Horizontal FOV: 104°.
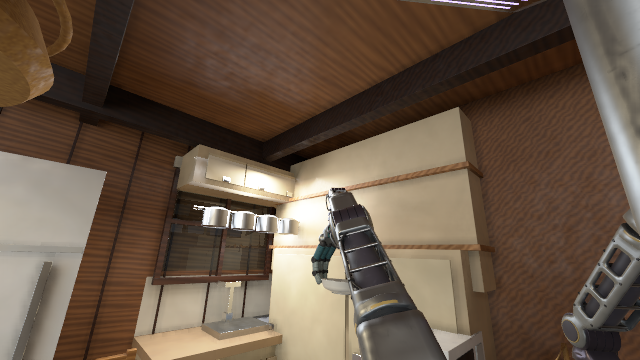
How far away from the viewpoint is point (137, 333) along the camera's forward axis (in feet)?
6.081

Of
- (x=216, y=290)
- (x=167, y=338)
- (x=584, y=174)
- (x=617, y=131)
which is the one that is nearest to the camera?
(x=617, y=131)

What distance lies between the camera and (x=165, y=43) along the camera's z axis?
1.349m

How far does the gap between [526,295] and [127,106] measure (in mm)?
2683

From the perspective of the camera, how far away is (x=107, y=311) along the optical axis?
1.762m

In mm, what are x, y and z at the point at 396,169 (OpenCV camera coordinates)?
(532, -73, 1766)

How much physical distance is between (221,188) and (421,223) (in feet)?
5.053

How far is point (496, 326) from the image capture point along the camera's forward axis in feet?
4.550

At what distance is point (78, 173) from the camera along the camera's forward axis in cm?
134.2

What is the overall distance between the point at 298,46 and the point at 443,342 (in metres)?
1.540

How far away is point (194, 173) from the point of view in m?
1.914

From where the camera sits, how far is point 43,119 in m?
1.712

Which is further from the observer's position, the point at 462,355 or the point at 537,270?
the point at 537,270

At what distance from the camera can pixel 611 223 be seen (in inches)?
46.30

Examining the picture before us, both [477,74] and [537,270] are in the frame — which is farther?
[537,270]

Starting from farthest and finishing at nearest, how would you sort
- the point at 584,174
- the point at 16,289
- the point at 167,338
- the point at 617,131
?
1. the point at 167,338
2. the point at 584,174
3. the point at 16,289
4. the point at 617,131

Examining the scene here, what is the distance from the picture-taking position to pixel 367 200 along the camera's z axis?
188.2 centimetres

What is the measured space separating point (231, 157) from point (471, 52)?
1796 millimetres

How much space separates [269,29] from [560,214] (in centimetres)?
174.3

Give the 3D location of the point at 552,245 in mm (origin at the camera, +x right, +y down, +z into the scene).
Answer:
(1191, 335, 1301)

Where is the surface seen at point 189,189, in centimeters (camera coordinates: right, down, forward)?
(-111.0, 8.1, 216.0)

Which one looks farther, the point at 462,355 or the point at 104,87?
the point at 104,87

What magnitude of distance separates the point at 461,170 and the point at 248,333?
1.930 m
